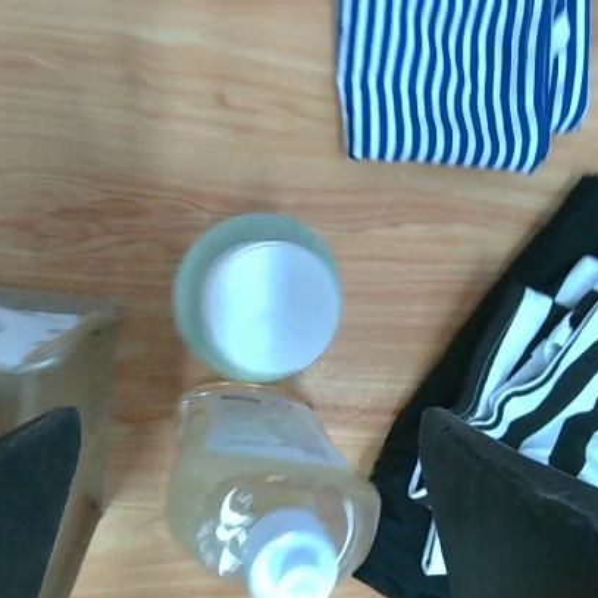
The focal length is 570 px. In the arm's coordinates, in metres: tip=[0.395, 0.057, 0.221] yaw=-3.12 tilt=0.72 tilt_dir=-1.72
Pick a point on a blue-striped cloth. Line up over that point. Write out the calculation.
Blue-striped cloth: at (447, 81)
Going straight down, the gripper lands at: (231, 378)
Error right in the picture: about 0.137 m
Error up in the picture: about 0.144 m
Picture right, in the arm's axes = (cos(yaw), sin(yaw)) = (cos(-3.12), sin(-3.12)) = (-1.000, -0.022)
Picture up, in the arm's axes = (-sin(yaw), cos(yaw)) = (0.022, -1.000)
Move = error right * picture right + error up * picture up = 0.137 * (-1.000, -0.022) + 0.144 * (0.022, -1.000) = (-0.134, -0.147) m
Target = tip + move = (0.395, 0.057) + (-0.134, -0.147) = (0.261, -0.090) m
Distance to move = sqrt((-0.134)^2 + (-0.147)^2) = 0.199 m
Lined up before the move (within 0.02 m)? 0.199 >= 0.02, so no
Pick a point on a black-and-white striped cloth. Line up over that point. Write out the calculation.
Black-and-white striped cloth: at (597, 370)
Going straight down, the gripper lands at: (231, 378)
Error right in the picture: about 0.231 m
Error up in the picture: about -0.025 m
Picture right, in the arm's axes = (cos(yaw), sin(yaw)) = (cos(-3.12), sin(-3.12)) = (-1.000, -0.022)
Picture up, in the arm's axes = (-sin(yaw), cos(yaw)) = (0.022, -1.000)
Move = error right * picture right + error up * picture up = 0.231 * (-1.000, -0.022) + (-0.025) * (0.022, -1.000) = (-0.232, 0.020) m
Target = tip + move = (0.395, 0.057) + (-0.232, 0.020) = (0.163, 0.077) m
Distance to move = sqrt((-0.232)^2 + 0.020^2) = 0.233 m
Lined up before the move (within 0.02 m)? 0.233 >= 0.02, so no
